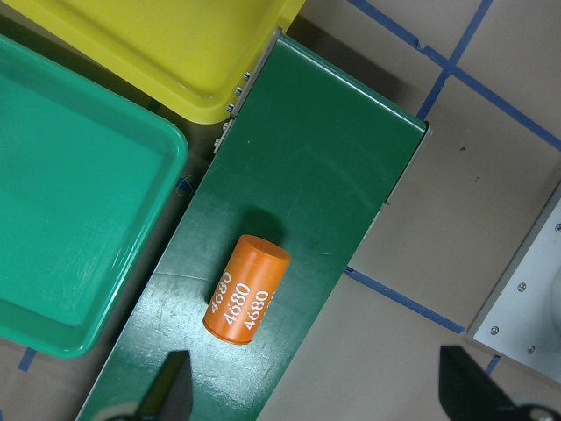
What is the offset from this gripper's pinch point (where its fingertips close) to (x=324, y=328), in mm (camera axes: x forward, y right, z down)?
(295, 33, 75)

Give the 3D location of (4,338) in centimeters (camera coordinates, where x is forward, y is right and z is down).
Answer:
(38.1, -26.6, 12.3)

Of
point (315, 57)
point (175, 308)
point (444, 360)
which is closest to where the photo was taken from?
point (444, 360)

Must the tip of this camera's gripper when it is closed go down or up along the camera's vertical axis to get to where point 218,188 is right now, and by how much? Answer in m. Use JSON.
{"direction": "up", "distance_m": 0.077}

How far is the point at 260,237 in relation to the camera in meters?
0.355

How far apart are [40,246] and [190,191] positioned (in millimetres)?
152

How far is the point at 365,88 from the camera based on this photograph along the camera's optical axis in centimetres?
34.2

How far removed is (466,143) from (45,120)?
16.65 inches

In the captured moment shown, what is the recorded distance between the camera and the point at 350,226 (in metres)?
0.362

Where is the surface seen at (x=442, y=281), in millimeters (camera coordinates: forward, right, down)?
(467, 181, 85)

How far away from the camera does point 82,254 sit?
1.309 ft

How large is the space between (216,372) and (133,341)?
8.0 centimetres

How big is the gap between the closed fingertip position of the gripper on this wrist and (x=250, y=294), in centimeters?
17.7

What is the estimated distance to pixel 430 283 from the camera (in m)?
0.465

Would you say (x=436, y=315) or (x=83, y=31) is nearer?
(x=83, y=31)

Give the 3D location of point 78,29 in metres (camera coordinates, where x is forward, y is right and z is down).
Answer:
(0.340, -0.174, -0.151)

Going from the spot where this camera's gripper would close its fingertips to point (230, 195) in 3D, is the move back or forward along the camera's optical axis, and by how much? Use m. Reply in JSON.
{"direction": "forward", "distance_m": 0.184}

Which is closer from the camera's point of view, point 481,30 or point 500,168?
point 481,30

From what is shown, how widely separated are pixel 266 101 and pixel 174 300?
0.188 metres

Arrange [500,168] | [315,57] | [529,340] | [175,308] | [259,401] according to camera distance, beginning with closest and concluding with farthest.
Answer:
[315,57], [175,308], [259,401], [500,168], [529,340]

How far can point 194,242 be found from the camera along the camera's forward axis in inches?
13.68

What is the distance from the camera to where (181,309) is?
35.7 centimetres

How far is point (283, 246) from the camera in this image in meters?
0.359

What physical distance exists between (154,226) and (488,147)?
36.3 centimetres

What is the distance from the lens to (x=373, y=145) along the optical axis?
35.1 cm

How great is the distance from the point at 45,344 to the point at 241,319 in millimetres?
204
